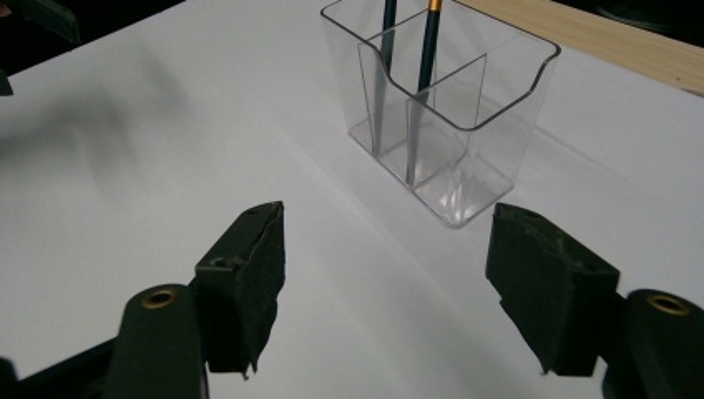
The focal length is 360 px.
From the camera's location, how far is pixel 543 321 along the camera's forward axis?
0.076 metres

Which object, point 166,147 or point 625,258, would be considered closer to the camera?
point 625,258

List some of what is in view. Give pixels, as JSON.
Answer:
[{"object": "clear plastic two-compartment holder", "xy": [447, 125]}]

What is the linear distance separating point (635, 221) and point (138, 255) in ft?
1.093

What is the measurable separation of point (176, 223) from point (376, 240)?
6.08 inches

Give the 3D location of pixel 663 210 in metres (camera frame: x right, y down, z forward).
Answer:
(0.192, 0.007, 0.221)

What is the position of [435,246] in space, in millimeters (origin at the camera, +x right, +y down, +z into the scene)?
(53, 30, 228)

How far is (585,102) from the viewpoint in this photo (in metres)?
0.286

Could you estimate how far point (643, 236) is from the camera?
0.212 meters

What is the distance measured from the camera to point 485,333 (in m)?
0.193

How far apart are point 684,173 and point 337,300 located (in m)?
0.240

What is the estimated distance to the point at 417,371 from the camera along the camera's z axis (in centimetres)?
18.7

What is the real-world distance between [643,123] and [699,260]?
0.114m

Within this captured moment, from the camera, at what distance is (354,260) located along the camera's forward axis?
23.2 cm

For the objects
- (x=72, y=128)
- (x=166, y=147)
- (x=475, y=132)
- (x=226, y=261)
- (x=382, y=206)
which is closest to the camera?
(x=226, y=261)

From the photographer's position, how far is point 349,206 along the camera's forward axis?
25.8 centimetres

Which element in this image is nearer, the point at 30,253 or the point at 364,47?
the point at 364,47

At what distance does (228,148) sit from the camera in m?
0.316
